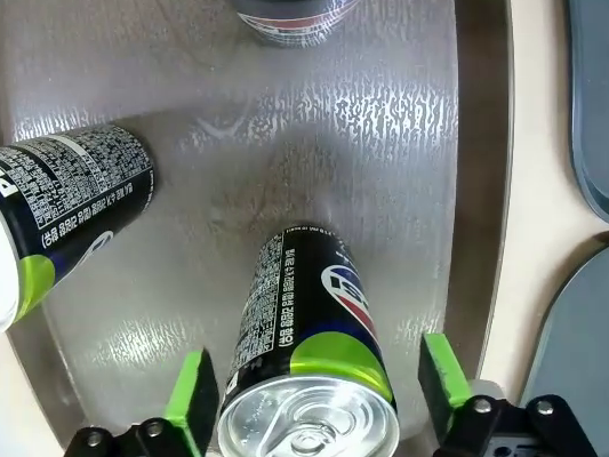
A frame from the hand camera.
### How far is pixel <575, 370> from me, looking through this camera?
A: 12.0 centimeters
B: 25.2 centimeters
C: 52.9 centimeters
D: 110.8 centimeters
B: 25.2 centimeters

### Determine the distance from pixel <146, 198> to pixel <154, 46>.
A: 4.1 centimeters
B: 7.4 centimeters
B: 7.4 centimeters

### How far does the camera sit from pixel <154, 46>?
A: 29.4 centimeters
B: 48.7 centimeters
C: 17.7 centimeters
C: 17.7 centimeters

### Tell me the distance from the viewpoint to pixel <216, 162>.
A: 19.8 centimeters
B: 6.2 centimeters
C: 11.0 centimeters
A: 19.8 centimeters

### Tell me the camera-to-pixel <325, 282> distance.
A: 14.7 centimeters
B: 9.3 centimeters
A: 14.7 centimeters

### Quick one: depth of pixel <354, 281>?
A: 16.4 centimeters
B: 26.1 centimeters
A: 16.4 centimeters

